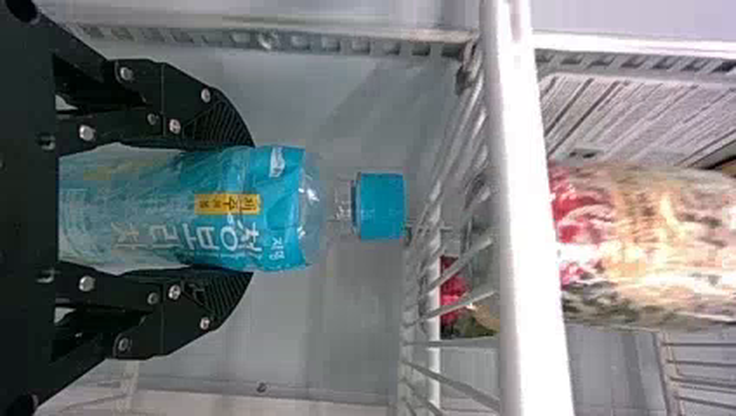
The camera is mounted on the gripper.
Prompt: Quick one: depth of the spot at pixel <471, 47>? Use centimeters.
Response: 16.7 cm

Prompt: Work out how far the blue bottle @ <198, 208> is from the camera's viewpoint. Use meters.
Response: 0.153 m

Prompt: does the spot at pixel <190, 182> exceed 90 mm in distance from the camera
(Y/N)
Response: Y

